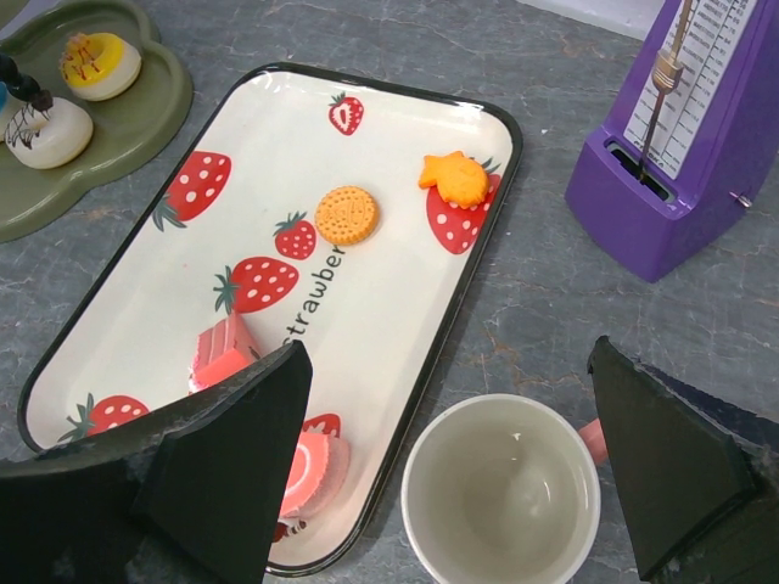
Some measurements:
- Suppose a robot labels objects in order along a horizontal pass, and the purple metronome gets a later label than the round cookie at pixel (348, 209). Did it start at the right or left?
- left
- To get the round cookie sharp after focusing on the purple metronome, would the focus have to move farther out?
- yes
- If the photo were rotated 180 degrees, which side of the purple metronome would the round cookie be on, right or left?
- right
